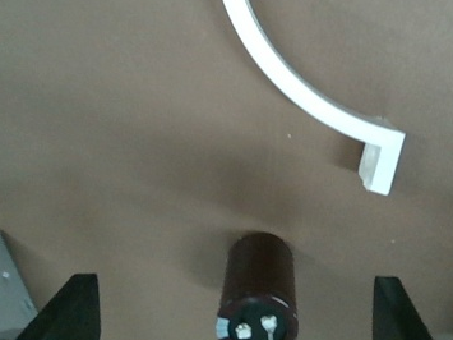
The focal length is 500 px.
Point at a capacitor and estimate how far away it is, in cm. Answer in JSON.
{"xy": [260, 301], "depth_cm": 17.6}
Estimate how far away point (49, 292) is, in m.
0.23
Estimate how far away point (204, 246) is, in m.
0.22
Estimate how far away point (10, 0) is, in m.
0.19
